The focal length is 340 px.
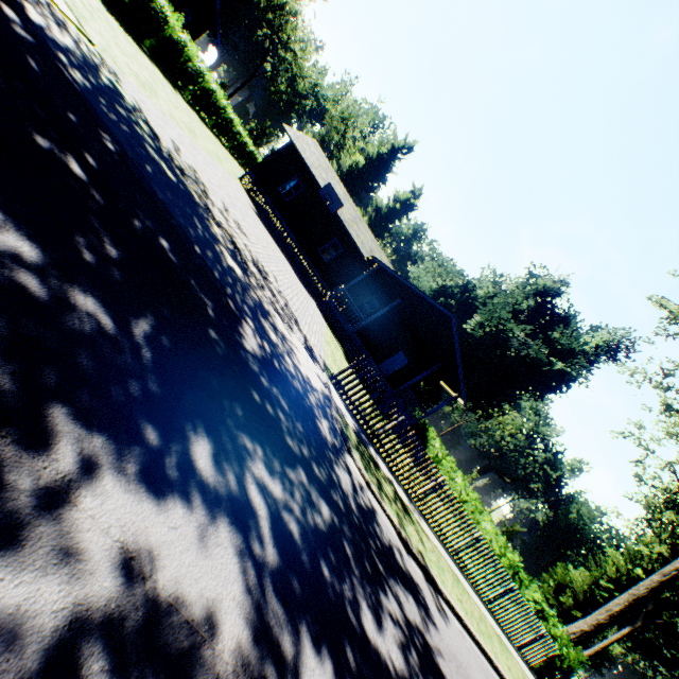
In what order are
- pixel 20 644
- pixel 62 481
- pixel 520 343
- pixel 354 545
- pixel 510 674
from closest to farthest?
1. pixel 20 644
2. pixel 62 481
3. pixel 354 545
4. pixel 510 674
5. pixel 520 343

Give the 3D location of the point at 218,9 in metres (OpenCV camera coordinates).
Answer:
(-9.13, -24.84, 25.52)

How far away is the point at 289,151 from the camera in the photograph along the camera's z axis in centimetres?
2348

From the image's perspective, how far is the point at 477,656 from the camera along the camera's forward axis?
24.0 feet

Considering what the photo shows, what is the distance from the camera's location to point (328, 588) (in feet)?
11.5

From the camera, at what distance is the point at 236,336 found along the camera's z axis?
530 centimetres

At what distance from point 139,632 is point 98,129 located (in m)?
6.40

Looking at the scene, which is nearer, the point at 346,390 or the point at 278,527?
the point at 278,527

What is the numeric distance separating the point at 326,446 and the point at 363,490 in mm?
1338

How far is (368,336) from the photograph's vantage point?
26.4 metres

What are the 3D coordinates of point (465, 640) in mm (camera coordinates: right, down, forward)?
(2643, 6323, 7137)

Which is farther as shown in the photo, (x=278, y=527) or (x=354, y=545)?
(x=354, y=545)

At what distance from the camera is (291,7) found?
48125mm

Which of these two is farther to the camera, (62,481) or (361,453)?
(361,453)

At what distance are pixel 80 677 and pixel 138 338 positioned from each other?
7.57 ft

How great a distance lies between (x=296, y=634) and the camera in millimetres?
2697

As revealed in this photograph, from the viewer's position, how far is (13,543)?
1.47 metres

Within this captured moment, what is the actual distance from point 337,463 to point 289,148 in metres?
23.4

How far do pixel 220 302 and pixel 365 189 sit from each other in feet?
188

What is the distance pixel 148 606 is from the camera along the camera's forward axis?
1.82 metres

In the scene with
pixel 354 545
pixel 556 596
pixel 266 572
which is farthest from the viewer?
pixel 556 596

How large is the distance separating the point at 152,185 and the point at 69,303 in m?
4.27

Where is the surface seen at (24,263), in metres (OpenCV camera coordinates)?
(-2.25, -0.54, 2.42)
